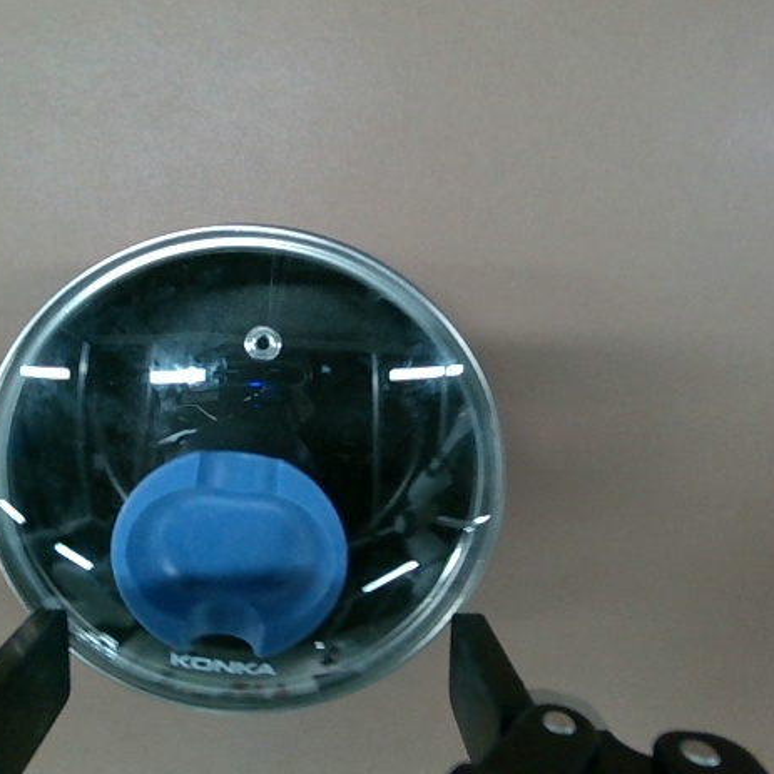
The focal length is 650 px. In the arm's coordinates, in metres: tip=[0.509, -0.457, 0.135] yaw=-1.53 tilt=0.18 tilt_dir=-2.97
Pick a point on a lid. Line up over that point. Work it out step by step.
Lid: pixel (251, 519)
Going straight down, the gripper lands at: (263, 598)
Gap right in the image ≈ -0.002 m
Gap up in the image ≈ 0.022 m
Image right, in the arm's axes = (cos(yaw), sin(yaw)) = (cos(-1.53), sin(-1.53)) = (0.041, -0.999)
Image up, in the arm's axes = (-sin(yaw), cos(yaw)) = (0.999, 0.041)
Move = gap right × image right + gap up × image up = -0.002 × (0.041, -0.999) + 0.022 × (0.999, 0.041) = (0.022, 0.003) m
New position = tip + move = (0.509, -0.457) + (0.022, 0.003) = (0.531, -0.454) m
Length of the move = √(0.022² + 0.003²) = 0.022 m
Lined up before moving (within 0.02 m)? 0.022 ≥ 0.02, so no
